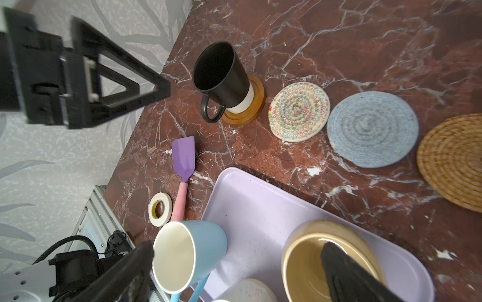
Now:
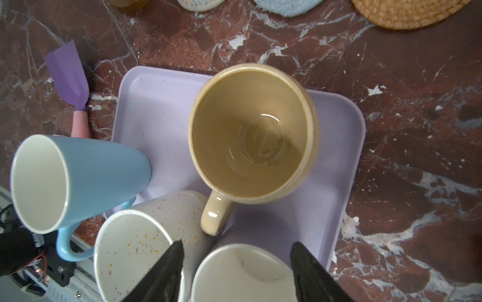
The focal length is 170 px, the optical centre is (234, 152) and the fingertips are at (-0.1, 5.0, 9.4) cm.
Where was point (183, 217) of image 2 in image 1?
out of view
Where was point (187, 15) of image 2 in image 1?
[275, 140]
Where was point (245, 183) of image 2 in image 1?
out of view
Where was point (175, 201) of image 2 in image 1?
[256, 299]
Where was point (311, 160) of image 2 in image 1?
out of view
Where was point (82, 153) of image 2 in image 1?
[199, 237]
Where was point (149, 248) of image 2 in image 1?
out of view
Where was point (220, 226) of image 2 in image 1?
out of view
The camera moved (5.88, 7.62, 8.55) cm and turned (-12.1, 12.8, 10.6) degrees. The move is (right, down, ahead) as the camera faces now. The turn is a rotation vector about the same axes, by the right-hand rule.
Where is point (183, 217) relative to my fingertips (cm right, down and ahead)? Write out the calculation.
Same point in image 1: out of view, so can't triangulate
Depth ≈ 14.5 cm
Right of the camera ≈ -4.3 cm
Down from the camera ≈ 5.2 cm
Offset = (right, down, depth) − fingertips = (-4.3, 5.2, 14.5) − (-0.1, 5.0, 9.4) = (-4.2, 0.2, 5.1) cm
Between the fingers? no
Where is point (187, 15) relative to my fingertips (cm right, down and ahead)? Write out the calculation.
Same point in image 1: (275, 140)
Lens distortion: small, but non-square pixels can throw off triangulation
Depth ≈ 22.8 cm
Right of the camera ≈ -6.3 cm
Down from the camera ≈ -17.1 cm
Offset = (right, down, depth) − fingertips = (-6.3, -17.1, 22.8) − (-0.1, 5.0, 9.4) = (-6.2, -22.1, 13.4) cm
Between the fingers? no
